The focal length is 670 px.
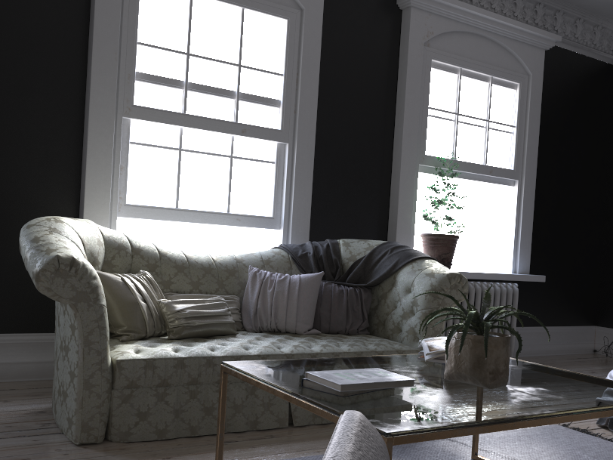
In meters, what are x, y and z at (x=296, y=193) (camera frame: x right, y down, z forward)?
(-0.08, -0.30, 5.63)

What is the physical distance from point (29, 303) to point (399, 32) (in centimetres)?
400

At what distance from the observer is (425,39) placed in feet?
20.7

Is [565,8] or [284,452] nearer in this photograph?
[284,452]

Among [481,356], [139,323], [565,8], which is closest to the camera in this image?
[481,356]

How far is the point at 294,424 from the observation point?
3.82m

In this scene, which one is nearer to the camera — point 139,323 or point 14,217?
point 139,323

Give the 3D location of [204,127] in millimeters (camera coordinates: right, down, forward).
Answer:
(-780, -788, 5251)

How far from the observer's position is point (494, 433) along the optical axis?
388 cm

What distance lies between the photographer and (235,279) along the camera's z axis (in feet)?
15.6

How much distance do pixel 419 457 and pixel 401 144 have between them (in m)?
3.47

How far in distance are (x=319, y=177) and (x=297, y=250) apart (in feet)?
3.43

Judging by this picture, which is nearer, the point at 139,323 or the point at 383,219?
the point at 139,323

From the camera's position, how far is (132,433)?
339 centimetres

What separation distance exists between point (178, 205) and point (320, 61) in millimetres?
1820

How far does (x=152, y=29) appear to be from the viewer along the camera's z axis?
16.6 feet

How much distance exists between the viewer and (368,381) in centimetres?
214

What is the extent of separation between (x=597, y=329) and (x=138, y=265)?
19.1ft

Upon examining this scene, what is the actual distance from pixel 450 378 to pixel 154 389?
5.54ft

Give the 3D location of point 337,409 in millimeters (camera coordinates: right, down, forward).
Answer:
(93, 532, 1956)

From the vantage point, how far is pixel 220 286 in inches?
184

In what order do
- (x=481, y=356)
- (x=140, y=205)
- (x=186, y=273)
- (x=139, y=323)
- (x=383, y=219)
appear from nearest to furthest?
(x=481, y=356) < (x=139, y=323) < (x=186, y=273) < (x=140, y=205) < (x=383, y=219)

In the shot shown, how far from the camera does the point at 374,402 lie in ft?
6.84
